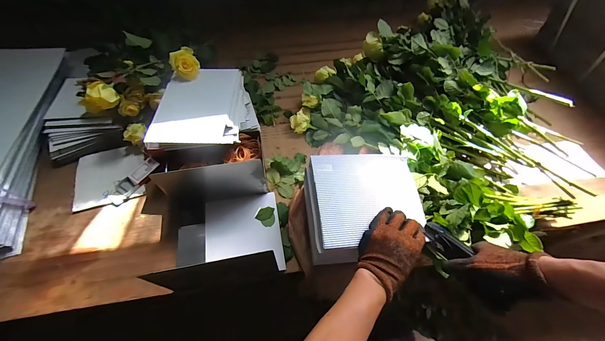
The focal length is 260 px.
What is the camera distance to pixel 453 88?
649 millimetres

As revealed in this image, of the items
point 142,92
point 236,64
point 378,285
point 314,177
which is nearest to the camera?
point 378,285

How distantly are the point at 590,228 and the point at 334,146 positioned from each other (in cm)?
132.0

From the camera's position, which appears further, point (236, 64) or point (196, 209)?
point (236, 64)

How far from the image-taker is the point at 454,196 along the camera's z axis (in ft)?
1.637

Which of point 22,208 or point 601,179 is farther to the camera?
point 601,179

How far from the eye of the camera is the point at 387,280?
37.9cm

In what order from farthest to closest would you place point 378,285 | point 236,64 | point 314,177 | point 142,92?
point 236,64 > point 142,92 > point 314,177 > point 378,285

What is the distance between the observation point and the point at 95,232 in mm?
576

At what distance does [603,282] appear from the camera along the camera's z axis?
0.894ft

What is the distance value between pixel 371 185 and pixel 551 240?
152.4 cm

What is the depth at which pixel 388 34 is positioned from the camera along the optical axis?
0.723 m

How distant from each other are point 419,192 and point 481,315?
1055mm

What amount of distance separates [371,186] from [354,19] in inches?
37.19

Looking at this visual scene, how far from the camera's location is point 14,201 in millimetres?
555

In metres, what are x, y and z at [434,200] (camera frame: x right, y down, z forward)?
(0.257, 0.059, 0.502)

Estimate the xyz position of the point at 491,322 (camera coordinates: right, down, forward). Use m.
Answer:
(0.846, 0.679, 1.154)

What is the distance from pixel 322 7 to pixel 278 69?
505 millimetres

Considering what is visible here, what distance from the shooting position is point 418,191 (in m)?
0.510

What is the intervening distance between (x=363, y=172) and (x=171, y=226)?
17.31 inches

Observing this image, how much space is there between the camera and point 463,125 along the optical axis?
25.19 inches

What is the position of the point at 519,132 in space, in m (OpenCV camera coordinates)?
(0.514, -0.089, 0.613)

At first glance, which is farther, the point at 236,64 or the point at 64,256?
the point at 236,64
